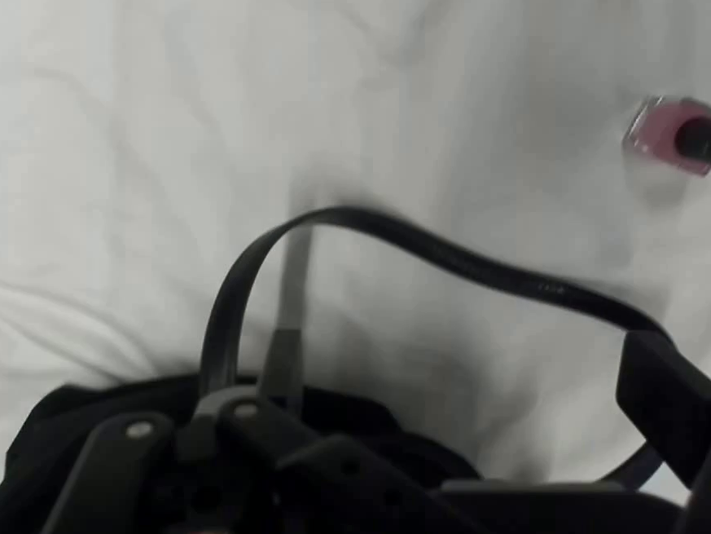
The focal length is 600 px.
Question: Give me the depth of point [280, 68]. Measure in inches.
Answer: 12.2 inches

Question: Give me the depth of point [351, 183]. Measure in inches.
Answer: 12.8 inches

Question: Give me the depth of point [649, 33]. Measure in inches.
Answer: 11.3 inches

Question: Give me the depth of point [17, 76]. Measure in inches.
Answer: 12.9 inches

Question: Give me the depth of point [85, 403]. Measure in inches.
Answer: 14.3 inches

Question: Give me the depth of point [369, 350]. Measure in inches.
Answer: 13.8 inches

